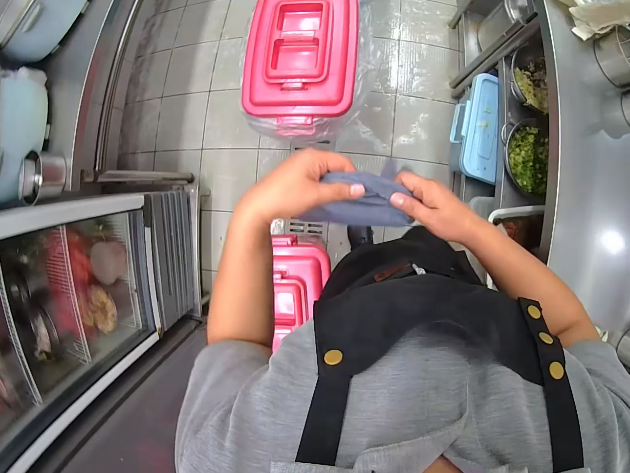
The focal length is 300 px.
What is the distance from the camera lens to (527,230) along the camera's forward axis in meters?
0.755

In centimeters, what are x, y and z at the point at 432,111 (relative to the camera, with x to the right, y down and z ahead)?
(51.9, -57.8, 120.7)

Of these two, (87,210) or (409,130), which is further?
(409,130)

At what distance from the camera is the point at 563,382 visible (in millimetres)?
152

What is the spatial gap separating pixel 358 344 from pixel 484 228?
234mm

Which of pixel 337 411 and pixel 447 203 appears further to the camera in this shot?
pixel 447 203

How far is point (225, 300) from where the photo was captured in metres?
0.354

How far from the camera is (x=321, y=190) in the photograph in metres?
0.328

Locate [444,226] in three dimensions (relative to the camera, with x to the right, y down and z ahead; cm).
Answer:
(16.1, -1.4, 35.2)

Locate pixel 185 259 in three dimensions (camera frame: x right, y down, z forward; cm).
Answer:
(-55.2, 9.1, 119.0)

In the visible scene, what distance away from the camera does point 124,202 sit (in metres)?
0.837

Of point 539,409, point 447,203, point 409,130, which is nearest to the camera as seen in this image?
point 539,409

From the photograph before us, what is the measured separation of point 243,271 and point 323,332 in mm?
130

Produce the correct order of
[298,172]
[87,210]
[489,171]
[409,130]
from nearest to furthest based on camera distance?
[298,172], [87,210], [489,171], [409,130]

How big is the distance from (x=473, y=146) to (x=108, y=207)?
1171 millimetres

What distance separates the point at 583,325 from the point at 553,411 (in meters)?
0.210

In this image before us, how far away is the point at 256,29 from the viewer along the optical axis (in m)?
0.725

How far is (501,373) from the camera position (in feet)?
0.570

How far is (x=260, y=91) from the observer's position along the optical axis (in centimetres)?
74.2

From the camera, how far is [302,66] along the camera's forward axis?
701 mm

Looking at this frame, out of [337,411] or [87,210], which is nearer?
[337,411]

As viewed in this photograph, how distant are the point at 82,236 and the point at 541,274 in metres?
1.253

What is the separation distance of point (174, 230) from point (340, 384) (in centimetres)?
107.2
